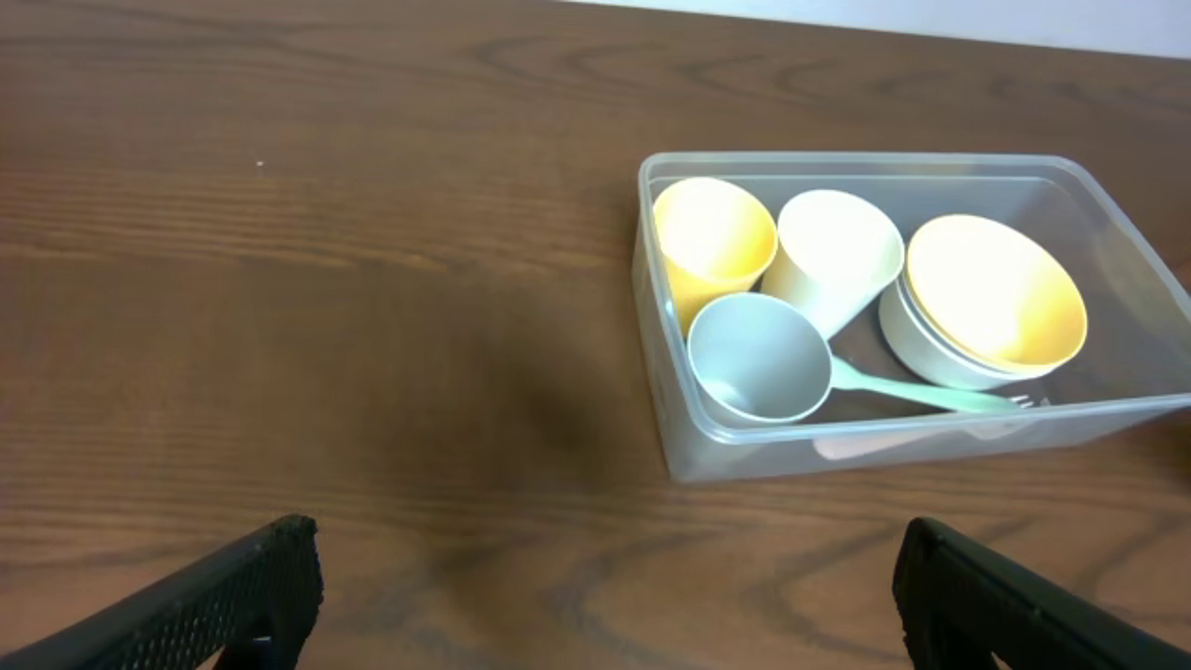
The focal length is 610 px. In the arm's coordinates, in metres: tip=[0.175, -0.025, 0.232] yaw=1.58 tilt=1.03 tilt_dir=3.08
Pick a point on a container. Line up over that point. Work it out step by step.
Container: at (1123, 384)
Spot straight below the gripper: (532, 668)
Gap right in the image ≈ 0.351 m
Gap up in the image ≈ 0.158 m
Image right, in the arm's axes = (cos(yaw), sin(yaw)) = (cos(1.58), sin(1.58)) = (-0.009, 1.000)
Image up, in the arm's axes = (-sin(yaw), cos(yaw)) = (-1.000, -0.009)
Move = gap right · image right + gap up · image up = 0.351 · (-0.009, 1.000) + 0.158 · (-1.000, -0.009) = (-0.161, 0.350) m
Target = tip + move = (0.175, -0.025) + (-0.161, 0.350) = (0.014, 0.325) m
Length of the move = √((-0.161)² + 0.350²) = 0.385 m
Lined up before moving (within 0.02 m)? 0.385 ≥ 0.02, so no
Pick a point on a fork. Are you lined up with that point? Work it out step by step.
Fork: at (849, 380)
Spot straight below the gripper: (532, 668)
Gap right in the image ≈ 0.194 m
Gap up in the image ≈ 0.168 m
Image right, in the arm's axes = (cos(yaw), sin(yaw)) = (cos(1.58), sin(1.58)) = (-0.009, 1.000)
Image up, in the arm's axes = (-sin(yaw), cos(yaw)) = (-1.000, -0.009)
Move = gap right · image right + gap up · image up = 0.194 · (-0.009, 1.000) + 0.168 · (-1.000, -0.009) = (-0.170, 0.192) m
Target = tip + move = (0.175, -0.025) + (-0.170, 0.192) = (0.005, 0.167) m
Length of the move = √((-0.170)² + 0.192²) = 0.256 m
Lined up (within 0.02 m)? 0.256 ≥ 0.02, so no
